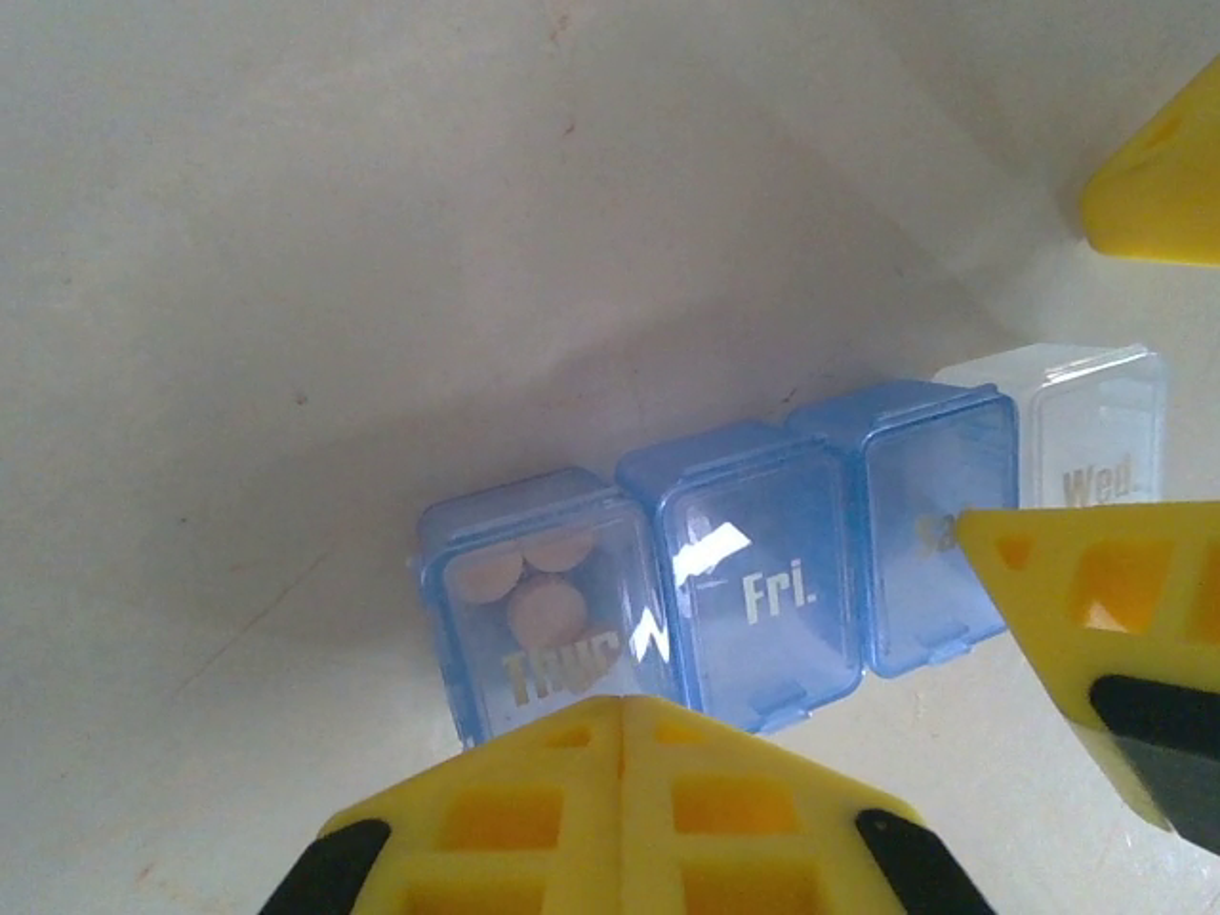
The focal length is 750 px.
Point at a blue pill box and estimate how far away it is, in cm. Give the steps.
Location: (744, 500)
Edge pixels: (717, 431), (806, 715)
Span in pixels = √((806 − 717)² + (715 − 431)²) = 298 px
True span ≈ 4.3 cm
Depth = focal length × true span / span in pixels = 750 × 4.3 / 298 = 10.8 cm
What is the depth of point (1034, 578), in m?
0.09
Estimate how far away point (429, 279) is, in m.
0.10
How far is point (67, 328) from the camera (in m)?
0.09
